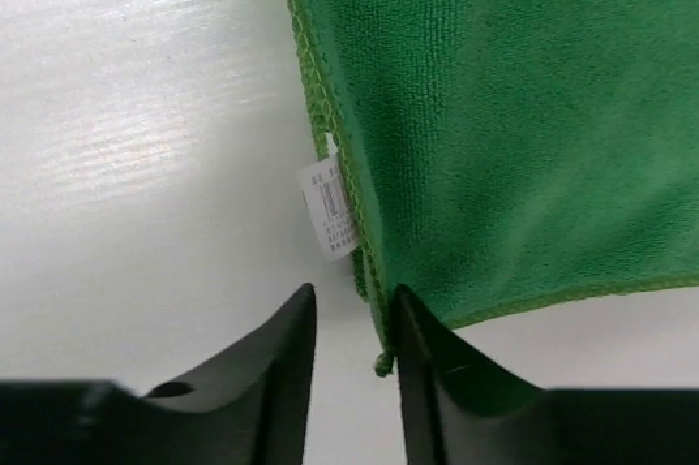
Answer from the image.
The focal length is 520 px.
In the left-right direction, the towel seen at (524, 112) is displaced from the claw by 4.9 centimetres to the right.
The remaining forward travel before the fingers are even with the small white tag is 1.0 centimetres.
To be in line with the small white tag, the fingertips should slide 0.7 centimetres to the left.
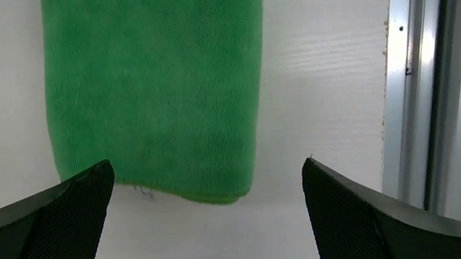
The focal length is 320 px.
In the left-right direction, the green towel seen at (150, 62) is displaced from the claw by 3.2 centimetres to the left.
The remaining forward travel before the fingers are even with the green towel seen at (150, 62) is 6.6 centimetres.
